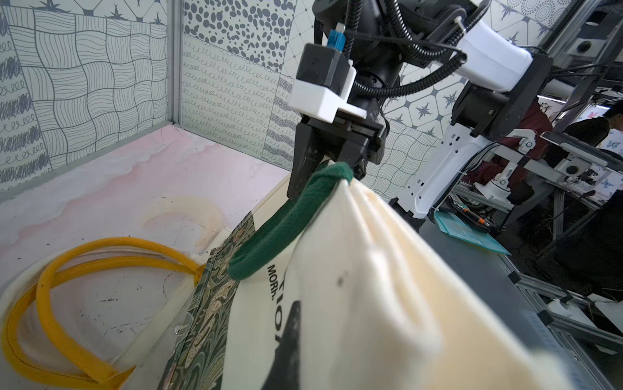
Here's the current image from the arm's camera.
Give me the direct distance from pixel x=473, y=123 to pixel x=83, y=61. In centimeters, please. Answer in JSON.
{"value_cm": 78.6}
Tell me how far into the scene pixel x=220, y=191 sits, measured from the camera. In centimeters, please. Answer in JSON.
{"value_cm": 57.0}
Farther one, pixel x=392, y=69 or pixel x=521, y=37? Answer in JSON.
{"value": "pixel x=521, y=37"}
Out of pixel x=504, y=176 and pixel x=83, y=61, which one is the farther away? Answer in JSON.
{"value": "pixel x=504, y=176"}
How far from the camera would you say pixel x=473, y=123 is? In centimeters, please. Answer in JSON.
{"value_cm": 39.9}
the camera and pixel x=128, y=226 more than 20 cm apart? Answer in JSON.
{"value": true}
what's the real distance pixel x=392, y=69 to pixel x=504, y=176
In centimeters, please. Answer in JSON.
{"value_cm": 137.8}
